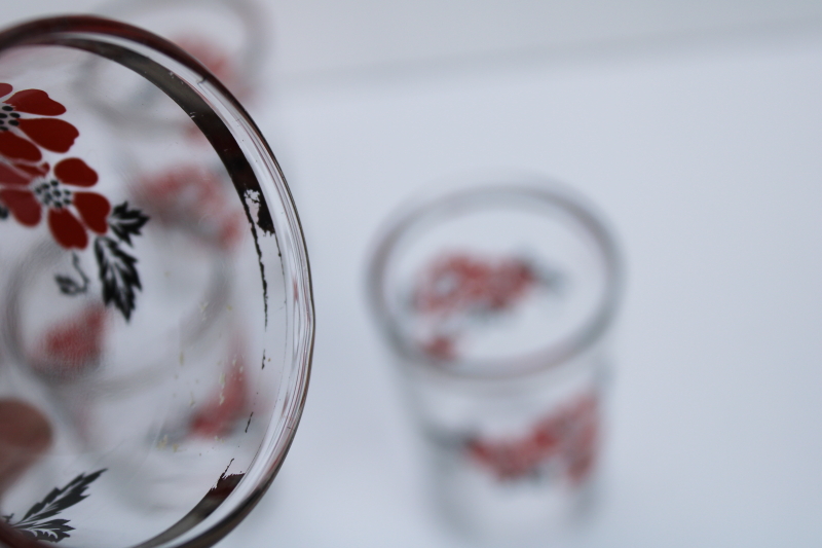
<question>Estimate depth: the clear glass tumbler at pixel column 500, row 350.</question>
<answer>19.1 cm.</answer>
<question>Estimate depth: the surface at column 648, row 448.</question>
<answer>21.2 cm.</answer>
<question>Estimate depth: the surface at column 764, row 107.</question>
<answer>27.0 cm.</answer>
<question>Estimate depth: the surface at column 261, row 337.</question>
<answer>13.5 cm.</answer>
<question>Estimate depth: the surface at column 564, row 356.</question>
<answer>17.7 cm.</answer>
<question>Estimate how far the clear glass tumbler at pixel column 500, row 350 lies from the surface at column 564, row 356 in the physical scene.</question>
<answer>1.9 cm.</answer>
